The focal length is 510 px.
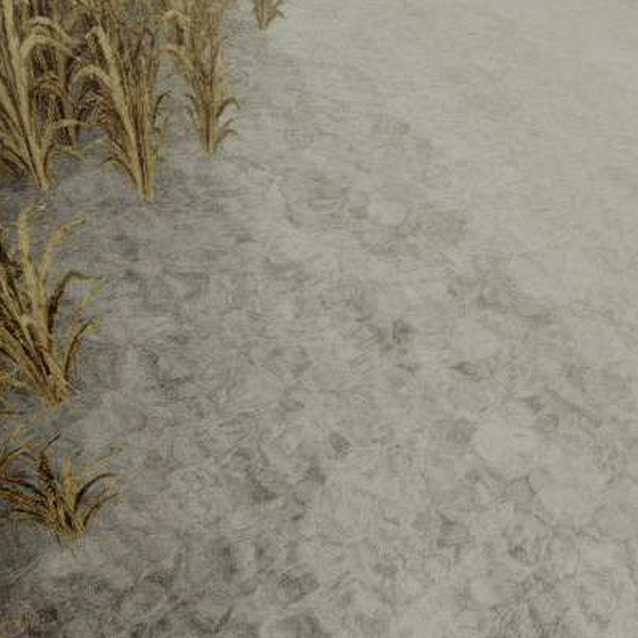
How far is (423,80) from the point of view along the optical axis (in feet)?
27.4

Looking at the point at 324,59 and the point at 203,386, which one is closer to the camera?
the point at 203,386

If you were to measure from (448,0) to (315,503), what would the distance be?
34.1 feet

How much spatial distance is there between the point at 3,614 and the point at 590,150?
30.6 ft

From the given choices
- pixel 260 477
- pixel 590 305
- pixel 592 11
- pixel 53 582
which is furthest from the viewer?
pixel 592 11

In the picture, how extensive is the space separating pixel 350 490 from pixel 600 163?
711 cm

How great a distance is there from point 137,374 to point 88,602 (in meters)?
1.72

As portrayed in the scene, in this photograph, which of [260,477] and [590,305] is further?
[590,305]

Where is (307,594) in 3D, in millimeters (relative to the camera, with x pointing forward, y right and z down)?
(3483, -83, 1967)

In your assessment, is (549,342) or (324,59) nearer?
(549,342)

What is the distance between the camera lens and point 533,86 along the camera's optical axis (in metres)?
9.16

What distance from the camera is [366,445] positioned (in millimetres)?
4278

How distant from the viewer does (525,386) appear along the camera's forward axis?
4975 millimetres

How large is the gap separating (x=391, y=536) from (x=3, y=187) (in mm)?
4723

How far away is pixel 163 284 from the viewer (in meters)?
4.98

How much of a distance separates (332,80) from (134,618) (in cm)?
704

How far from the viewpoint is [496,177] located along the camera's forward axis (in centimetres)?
718

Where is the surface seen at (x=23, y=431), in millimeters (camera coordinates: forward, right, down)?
(3937, -2092, 836)

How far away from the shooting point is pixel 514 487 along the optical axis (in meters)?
4.25

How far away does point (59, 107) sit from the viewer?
545 centimetres

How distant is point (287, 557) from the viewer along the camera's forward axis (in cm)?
362

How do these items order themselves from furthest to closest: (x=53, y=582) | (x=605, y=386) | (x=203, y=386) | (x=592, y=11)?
1. (x=592, y=11)
2. (x=605, y=386)
3. (x=203, y=386)
4. (x=53, y=582)

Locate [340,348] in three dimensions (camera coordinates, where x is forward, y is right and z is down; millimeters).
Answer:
(4870, 226, 297)
